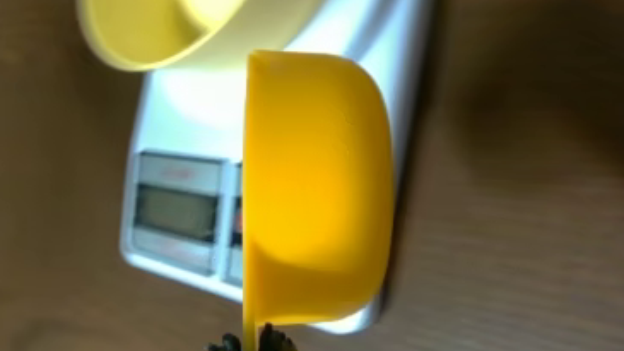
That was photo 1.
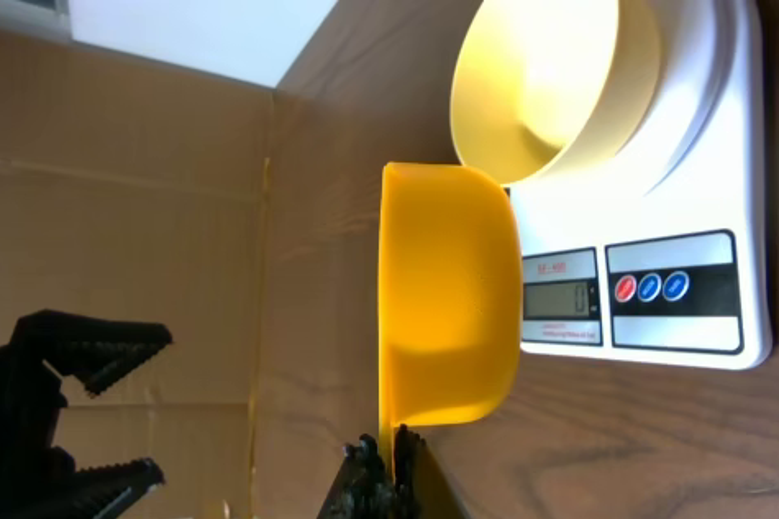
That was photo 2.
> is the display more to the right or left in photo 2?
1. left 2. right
2
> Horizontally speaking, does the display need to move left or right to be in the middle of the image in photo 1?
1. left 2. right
2
